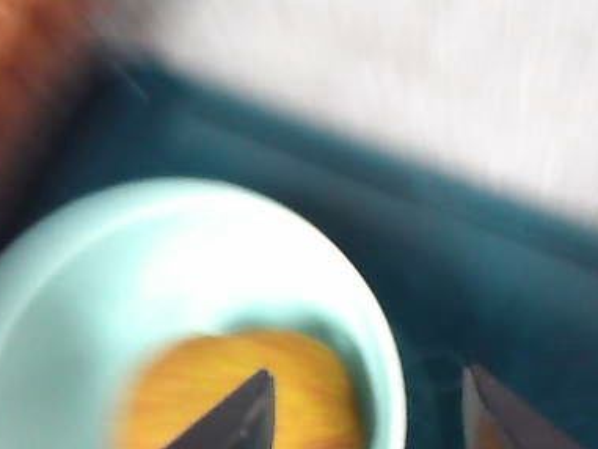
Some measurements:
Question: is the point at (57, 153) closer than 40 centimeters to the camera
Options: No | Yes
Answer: Yes

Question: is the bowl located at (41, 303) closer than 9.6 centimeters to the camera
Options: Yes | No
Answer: No

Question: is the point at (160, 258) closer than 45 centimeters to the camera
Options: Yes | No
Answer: Yes

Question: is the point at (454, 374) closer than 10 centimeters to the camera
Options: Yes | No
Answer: No

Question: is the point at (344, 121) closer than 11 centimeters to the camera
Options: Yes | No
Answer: No

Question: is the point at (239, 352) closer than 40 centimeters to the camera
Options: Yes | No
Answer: Yes

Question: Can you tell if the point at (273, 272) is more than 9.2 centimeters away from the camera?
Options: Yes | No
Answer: Yes

